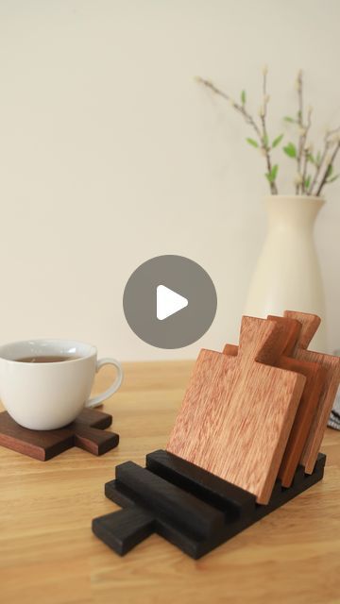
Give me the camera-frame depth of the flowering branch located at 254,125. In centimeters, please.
The flowering branch located at 254,125 sits about 77.3 cm away.
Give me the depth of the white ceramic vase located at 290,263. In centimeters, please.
The white ceramic vase located at 290,263 sits about 69.2 cm away.
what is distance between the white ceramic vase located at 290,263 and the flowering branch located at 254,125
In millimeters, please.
Around 184 mm, point to point.
